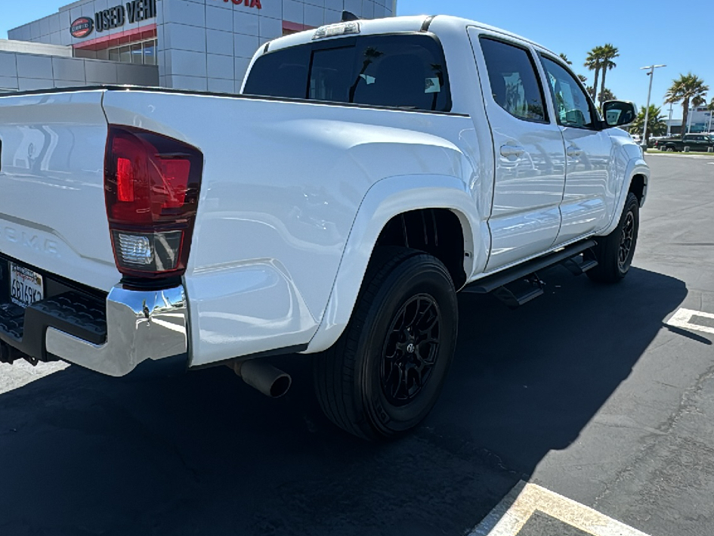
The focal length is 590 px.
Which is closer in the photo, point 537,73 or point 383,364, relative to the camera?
point 383,364

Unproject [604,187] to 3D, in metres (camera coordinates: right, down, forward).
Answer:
(1.99, -0.67, 5.12)

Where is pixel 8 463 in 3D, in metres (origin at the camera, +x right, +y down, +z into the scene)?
(-1.52, 0.86, 2.47)

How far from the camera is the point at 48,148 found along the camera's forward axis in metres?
1.99

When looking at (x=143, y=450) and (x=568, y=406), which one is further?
(x=568, y=406)

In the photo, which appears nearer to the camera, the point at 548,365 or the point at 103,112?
the point at 103,112

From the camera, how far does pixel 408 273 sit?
2668mm

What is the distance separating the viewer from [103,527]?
2133 millimetres

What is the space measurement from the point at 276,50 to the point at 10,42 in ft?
101

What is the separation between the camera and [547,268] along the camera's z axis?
4374 mm

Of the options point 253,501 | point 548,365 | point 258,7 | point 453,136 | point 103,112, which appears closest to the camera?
point 103,112

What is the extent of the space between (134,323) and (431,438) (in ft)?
5.65

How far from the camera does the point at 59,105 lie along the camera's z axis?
74.5 inches

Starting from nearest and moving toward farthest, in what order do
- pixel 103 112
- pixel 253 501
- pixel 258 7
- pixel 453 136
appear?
pixel 103 112
pixel 253 501
pixel 453 136
pixel 258 7

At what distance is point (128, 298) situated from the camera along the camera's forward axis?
5.76 ft

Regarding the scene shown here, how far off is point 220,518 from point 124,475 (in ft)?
1.67

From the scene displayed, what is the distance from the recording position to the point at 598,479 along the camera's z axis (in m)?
2.72

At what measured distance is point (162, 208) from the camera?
176 cm

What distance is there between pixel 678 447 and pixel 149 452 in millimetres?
2469

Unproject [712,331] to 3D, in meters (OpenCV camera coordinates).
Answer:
(2.60, 0.46, 4.80)

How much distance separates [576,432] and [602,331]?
173 cm

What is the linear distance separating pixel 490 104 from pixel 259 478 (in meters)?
2.30

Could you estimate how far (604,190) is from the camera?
5.13 m
